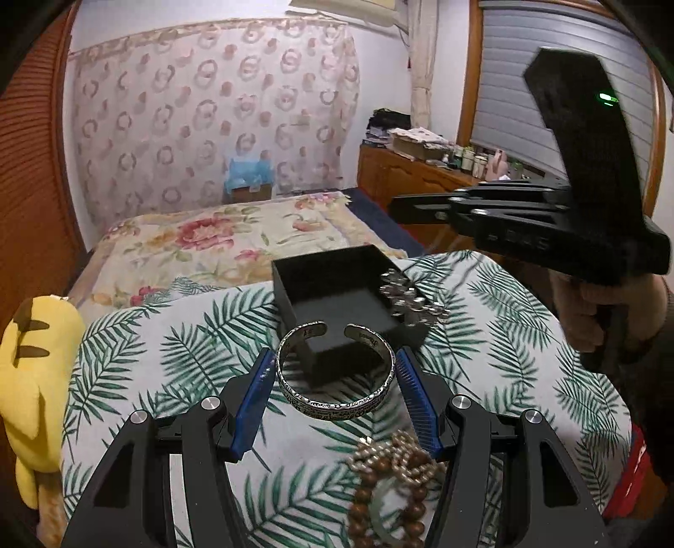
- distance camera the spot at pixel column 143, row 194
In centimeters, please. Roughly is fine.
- Approximately 146 centimeters.
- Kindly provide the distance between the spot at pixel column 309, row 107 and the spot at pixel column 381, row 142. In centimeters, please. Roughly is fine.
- My estimate is 65 centimeters.
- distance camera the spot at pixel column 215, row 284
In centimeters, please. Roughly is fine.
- Somewhere near 72 centimeters.
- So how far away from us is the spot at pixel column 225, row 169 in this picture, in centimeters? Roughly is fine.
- I'd say 171 centimeters.
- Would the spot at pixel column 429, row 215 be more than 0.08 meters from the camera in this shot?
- yes
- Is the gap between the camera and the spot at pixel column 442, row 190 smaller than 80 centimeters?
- no
